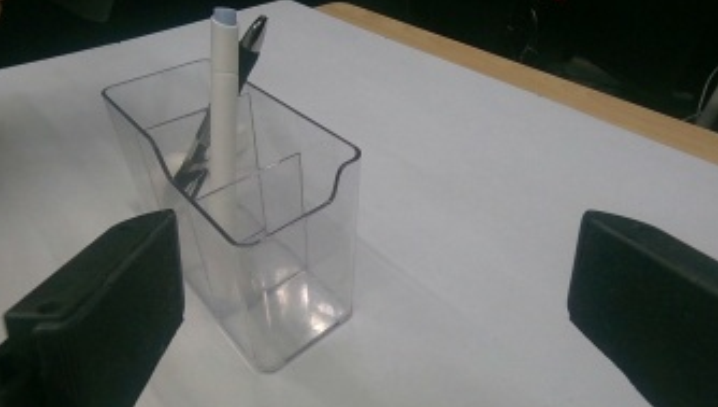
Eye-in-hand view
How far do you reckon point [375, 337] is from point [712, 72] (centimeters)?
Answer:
Point [375, 337] and point [712, 72] are 179 cm apart.
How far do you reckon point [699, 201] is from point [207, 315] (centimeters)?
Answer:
Point [699, 201] and point [207, 315] are 33 cm apart.
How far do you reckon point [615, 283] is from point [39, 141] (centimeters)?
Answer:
Point [615, 283] and point [39, 141] are 42 cm apart.
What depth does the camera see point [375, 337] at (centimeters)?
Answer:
The camera is separated from point [375, 337] by 24 cm.
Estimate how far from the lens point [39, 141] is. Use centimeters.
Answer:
From where the picture was taken, point [39, 141] is about 36 cm away.
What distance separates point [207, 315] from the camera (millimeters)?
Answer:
Looking through the camera, point [207, 315] is about 240 mm away.
